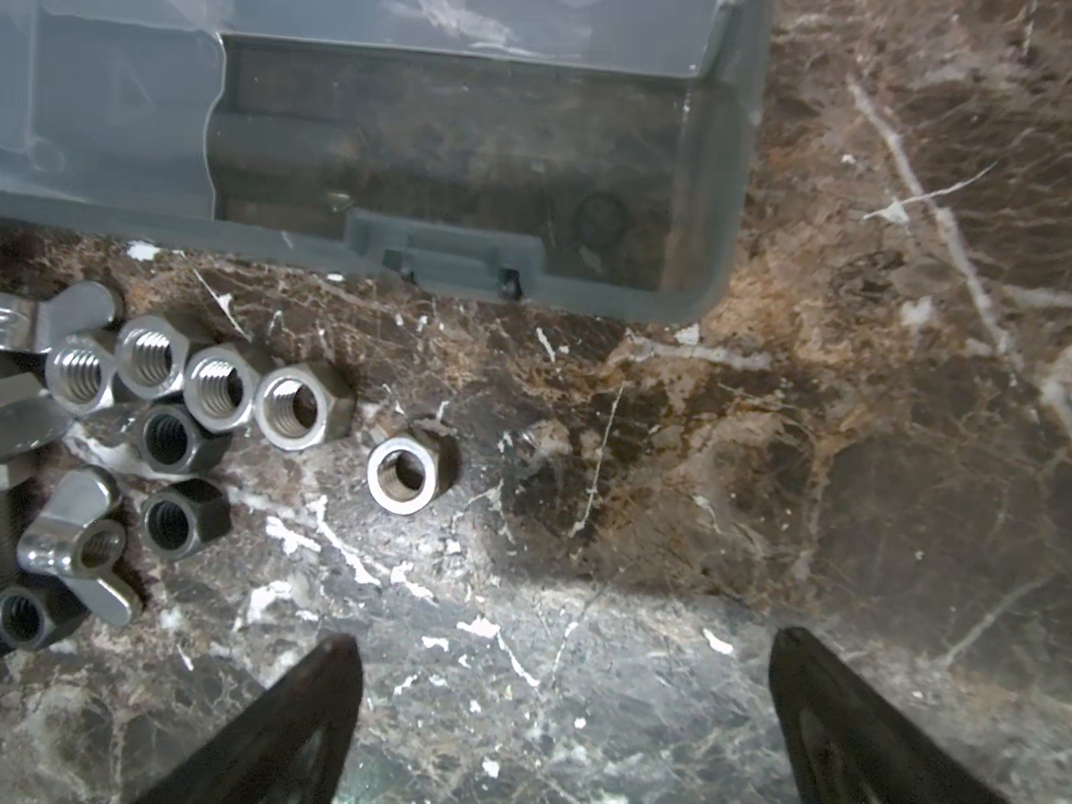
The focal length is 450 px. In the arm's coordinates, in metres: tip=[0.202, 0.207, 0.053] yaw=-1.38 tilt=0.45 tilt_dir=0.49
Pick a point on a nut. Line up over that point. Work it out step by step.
Nut: pixel (303, 406)
Spot straight below the gripper: (584, 567)
Error right in the picture ≈ -0.090 m
Error up in the picture ≈ 0.046 m
Picture right, in the arm's axes = (cos(yaw), sin(yaw)) = (cos(-1.38), sin(-1.38)) = (0.190, -0.982)
Picture up, in the arm's axes = (-sin(yaw), cos(yaw)) = (0.982, 0.190)
Move = error right × picture right + error up × picture up = -0.090 × (0.190, -0.982) + 0.046 × (0.982, 0.190) = (0.028, 0.097) m
Target = tip + move = (0.202, 0.207) + (0.028, 0.097) = (0.230, 0.304) m
Length of the move = √(0.028² + 0.097²) = 0.101 m
Lined up already (within 0.02 m)? 0.101 ≥ 0.02, so no
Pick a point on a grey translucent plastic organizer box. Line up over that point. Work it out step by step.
Grey translucent plastic organizer box: pixel (495, 149)
Spot straight below the gripper: (584, 567)
Error right in the picture ≈ -0.026 m
Error up in the picture ≈ 0.117 m
Picture right, in the arm's axes = (cos(yaw), sin(yaw)) = (cos(-1.38), sin(-1.38)) = (0.190, -0.982)
Picture up, in the arm's axes = (-sin(yaw), cos(yaw)) = (0.982, 0.190)
Move = error right × picture right + error up × picture up = -0.026 × (0.190, -0.982) + 0.117 × (0.982, 0.190) = (0.110, 0.048) m
Target = tip + move = (0.202, 0.207) + (0.110, 0.048) = (0.312, 0.255) m
Length of the move = √(0.110² + 0.048²) = 0.120 m
Lined up already (within 0.02 m)? 0.120 ≥ 0.02, so no
